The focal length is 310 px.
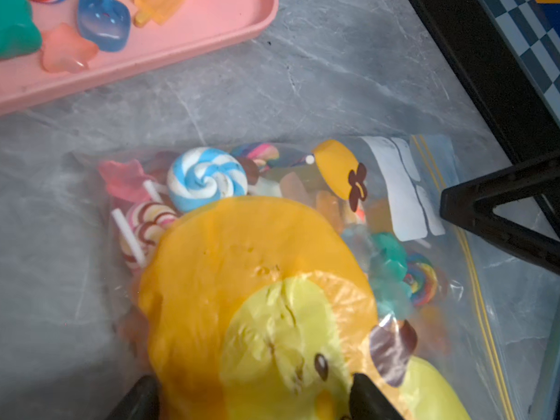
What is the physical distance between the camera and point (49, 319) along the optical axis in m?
0.090

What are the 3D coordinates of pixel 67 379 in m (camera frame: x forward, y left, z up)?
(0.088, 0.065, -0.048)

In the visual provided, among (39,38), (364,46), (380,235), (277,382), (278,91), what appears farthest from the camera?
(364,46)

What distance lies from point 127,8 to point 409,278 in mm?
172

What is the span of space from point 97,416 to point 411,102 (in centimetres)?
25.3

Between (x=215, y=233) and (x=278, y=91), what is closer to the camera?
(x=215, y=233)

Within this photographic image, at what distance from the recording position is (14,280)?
8.8cm

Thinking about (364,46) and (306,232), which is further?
(364,46)

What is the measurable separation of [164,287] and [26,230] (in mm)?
50

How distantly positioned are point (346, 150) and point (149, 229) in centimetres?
9.7

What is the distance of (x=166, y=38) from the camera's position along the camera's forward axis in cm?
14.1

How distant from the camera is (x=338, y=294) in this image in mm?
98

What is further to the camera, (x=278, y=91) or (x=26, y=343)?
(x=278, y=91)

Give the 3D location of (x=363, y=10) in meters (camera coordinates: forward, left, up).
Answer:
(0.246, -0.062, 0.143)

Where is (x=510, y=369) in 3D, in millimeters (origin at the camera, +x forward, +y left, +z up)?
(201, -141, -93)

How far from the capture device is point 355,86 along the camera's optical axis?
210 mm

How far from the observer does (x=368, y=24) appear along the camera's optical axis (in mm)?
243

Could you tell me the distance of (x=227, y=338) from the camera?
84 mm

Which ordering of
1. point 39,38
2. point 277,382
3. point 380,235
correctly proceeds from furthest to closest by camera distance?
1. point 380,235
2. point 39,38
3. point 277,382

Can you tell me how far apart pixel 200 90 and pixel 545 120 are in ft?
0.921

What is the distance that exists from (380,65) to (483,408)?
212 millimetres

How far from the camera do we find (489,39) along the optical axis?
27.0 cm

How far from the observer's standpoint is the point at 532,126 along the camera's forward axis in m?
0.275
